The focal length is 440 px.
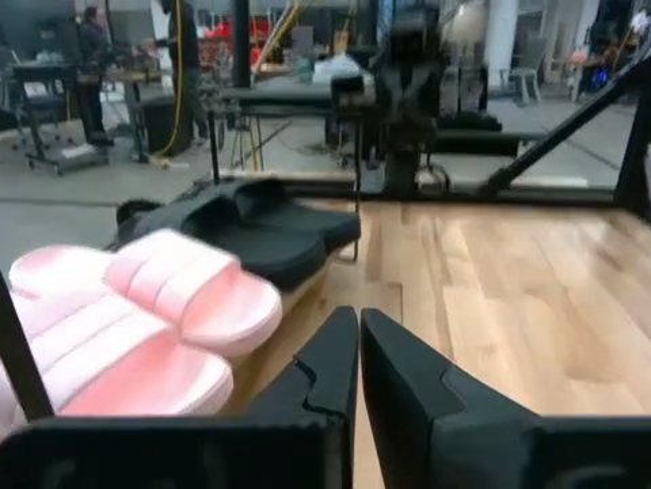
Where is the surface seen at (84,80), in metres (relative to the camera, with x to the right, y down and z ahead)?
(-2.007, -1.362, 3.615)

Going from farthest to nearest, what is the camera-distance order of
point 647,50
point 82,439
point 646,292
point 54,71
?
point 54,71, point 647,50, point 646,292, point 82,439

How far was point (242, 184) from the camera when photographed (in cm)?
51.1

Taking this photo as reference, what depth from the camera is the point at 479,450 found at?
44 millimetres

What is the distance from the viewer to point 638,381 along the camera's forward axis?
0.369 m

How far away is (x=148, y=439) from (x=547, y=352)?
0.436 m

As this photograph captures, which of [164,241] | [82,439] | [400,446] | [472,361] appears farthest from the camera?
[472,361]

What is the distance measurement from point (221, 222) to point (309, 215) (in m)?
0.101

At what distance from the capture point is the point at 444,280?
513mm

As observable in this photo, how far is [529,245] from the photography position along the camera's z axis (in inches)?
23.08

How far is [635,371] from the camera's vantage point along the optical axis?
0.379 metres

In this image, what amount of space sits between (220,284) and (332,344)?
0.236 meters

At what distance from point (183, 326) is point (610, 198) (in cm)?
71.0

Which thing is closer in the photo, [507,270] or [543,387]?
[543,387]

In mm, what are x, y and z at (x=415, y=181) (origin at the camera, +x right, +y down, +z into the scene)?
(148, -103, 726)

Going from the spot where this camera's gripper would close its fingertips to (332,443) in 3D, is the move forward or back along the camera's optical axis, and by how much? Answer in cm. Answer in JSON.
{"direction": "back", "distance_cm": 7.4}

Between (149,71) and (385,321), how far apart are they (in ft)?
13.581

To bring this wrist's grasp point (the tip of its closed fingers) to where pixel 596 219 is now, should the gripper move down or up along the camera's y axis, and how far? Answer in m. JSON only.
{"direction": "up", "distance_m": 0.058}

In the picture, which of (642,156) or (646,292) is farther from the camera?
(642,156)

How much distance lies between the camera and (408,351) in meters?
0.079

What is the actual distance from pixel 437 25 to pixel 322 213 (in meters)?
0.249

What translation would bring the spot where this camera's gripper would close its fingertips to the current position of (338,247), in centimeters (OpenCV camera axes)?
(0.5, -1.7, 36.1)

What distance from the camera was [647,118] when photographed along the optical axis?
66.5cm

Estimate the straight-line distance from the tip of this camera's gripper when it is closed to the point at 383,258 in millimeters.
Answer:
456

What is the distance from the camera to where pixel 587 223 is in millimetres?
644

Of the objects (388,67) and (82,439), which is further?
(388,67)

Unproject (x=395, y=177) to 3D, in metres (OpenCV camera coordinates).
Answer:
(0.114, -0.110, 0.723)
